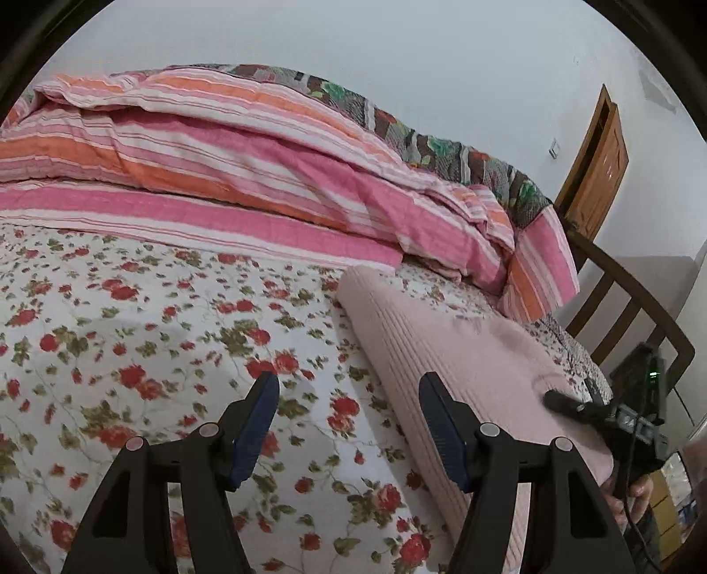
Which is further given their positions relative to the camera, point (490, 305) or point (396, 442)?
point (490, 305)

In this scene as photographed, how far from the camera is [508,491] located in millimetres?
48

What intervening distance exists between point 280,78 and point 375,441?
552mm

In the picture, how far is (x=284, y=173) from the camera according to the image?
0.336 m

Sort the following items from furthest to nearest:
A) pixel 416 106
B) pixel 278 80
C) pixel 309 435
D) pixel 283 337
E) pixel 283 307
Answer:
1. pixel 416 106
2. pixel 278 80
3. pixel 283 307
4. pixel 283 337
5. pixel 309 435

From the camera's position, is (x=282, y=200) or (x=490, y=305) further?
(x=490, y=305)

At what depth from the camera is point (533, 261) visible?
0.511 meters

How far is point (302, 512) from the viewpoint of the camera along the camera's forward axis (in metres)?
0.107

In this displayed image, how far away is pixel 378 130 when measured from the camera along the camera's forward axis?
46.5 centimetres

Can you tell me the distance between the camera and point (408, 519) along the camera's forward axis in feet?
0.387

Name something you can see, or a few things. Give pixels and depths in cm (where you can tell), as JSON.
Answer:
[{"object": "pale pink knit garment", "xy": [463, 353]}, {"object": "door", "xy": [596, 164]}, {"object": "patterned blanket", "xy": [442, 145], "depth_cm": 54.0}, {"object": "floral bedsheet", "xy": [132, 336], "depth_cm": 14.8}]

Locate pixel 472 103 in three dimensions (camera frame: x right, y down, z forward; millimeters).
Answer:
(383, -634, 600)

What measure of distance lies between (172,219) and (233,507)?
1.042ft

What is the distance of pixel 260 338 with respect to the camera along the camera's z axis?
0.210 metres

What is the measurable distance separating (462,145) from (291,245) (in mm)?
530

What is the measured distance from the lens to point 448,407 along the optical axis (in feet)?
0.288

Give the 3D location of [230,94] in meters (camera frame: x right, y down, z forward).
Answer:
(-0.166, -0.297, 0.264)

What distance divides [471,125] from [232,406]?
0.932m
